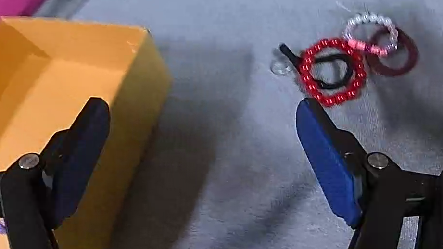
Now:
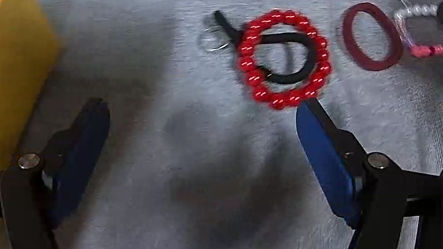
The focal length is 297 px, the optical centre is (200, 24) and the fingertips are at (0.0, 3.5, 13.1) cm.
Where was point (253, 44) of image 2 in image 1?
[309, 65]
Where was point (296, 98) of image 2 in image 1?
[342, 99]
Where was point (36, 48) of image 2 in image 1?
[157, 84]
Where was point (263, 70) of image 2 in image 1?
[318, 82]
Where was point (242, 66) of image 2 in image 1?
[302, 81]
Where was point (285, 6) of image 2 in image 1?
[333, 33]
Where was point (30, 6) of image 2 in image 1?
[154, 56]
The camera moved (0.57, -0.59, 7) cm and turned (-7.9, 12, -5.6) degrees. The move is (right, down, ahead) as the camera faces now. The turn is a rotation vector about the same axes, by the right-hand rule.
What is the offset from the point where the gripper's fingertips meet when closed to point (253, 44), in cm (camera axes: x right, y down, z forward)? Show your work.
Match in image 1: (309, 65)
Lens distortion: too large to triangulate
Depth by eye: about 16.5 cm
Right of the camera = (x - centre x) * depth / focal length = (253 - 200) * 16.5 / 297 = 2.9 cm
Down from the camera = (y - centre y) * depth / focal length = (44 - 24) * 16.5 / 297 = 1.1 cm
Offset = (right, down, depth) - fingertips = (2.9, 1.1, 16.5) - (0.0, 3.5, 13.1) = (2.9, -2.4, 3.4) cm
Between the fingers? no
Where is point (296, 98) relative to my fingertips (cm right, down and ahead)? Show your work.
Match in image 1: (342, 99)
Lens distortion: too large to triangulate
Depth by eye: about 14.7 cm
Right of the camera: about 5.0 cm
Down from the camera: about 3.9 cm
Offset = (right, down, depth) - fingertips = (5.0, 3.9, 14.7) - (0.0, 3.5, 13.1) = (5.0, 0.4, 1.6) cm
Between the fingers? no
